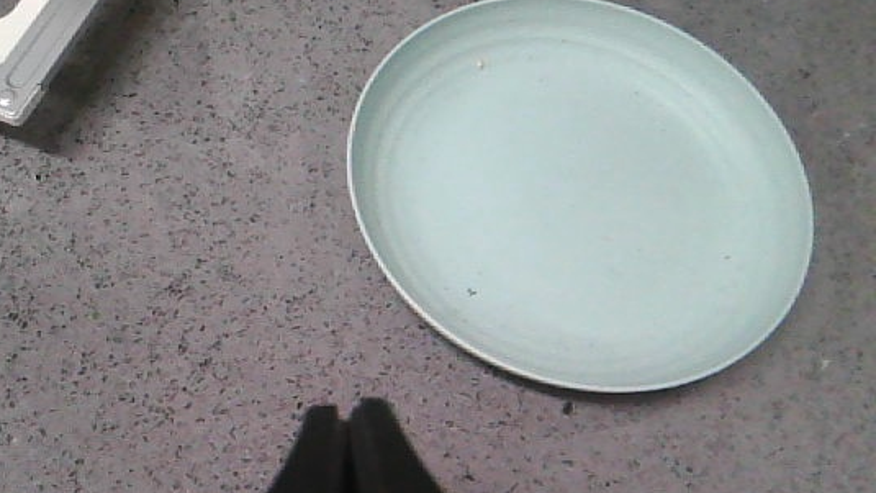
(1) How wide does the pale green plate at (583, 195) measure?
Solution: Roughly 20.0 cm.
